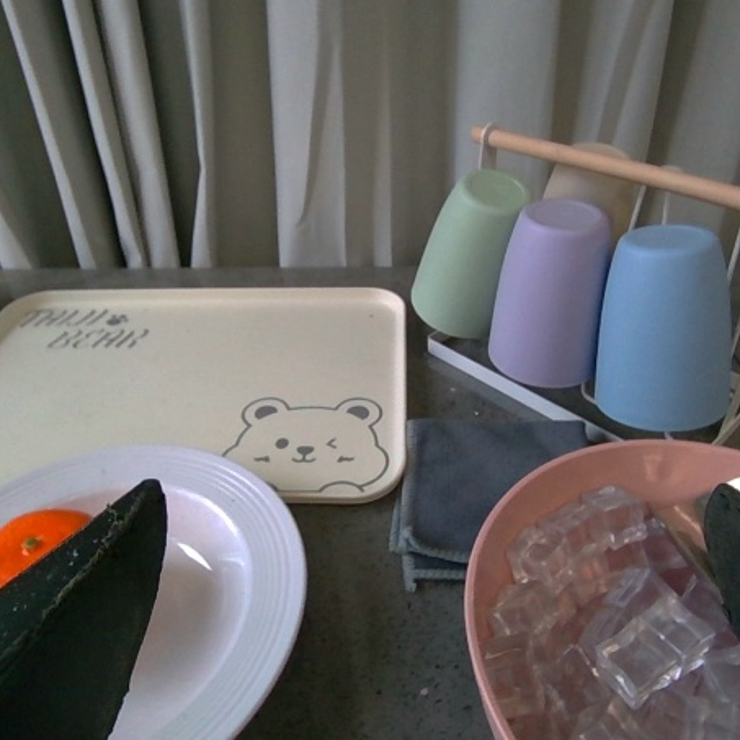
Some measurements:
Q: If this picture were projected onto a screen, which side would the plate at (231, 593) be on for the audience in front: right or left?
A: left
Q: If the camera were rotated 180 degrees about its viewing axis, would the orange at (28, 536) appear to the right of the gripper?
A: yes
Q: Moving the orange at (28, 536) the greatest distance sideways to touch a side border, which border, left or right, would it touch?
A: right
